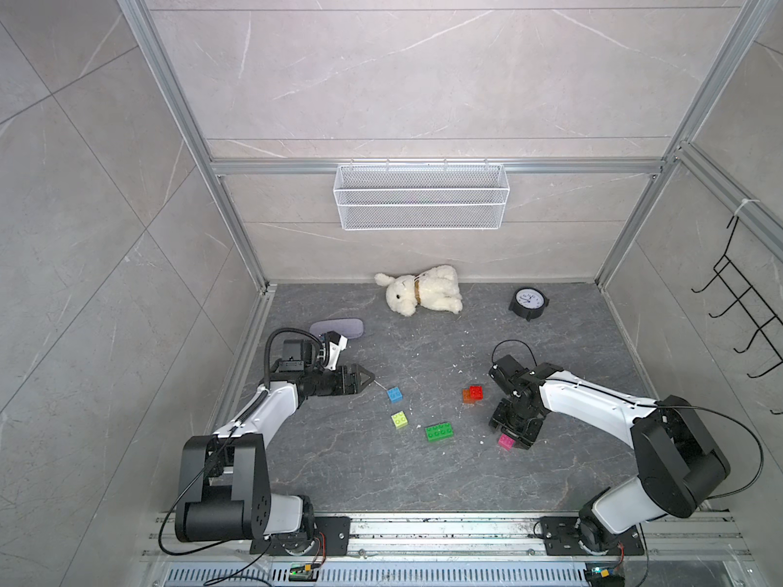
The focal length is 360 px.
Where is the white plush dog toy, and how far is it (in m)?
(436, 286), 1.077 m
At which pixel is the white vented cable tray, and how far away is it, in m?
(182, 574), 0.717 m
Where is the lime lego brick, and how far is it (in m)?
(400, 419), 0.901 m
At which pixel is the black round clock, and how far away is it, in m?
(528, 303), 1.132 m
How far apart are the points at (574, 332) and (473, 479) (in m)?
0.56
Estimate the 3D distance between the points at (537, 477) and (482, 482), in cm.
13.2
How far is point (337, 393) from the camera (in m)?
0.79
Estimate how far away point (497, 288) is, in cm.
121.3
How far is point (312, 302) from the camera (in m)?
1.18
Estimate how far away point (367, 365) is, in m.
1.02
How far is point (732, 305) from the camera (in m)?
0.76
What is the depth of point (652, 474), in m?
0.46
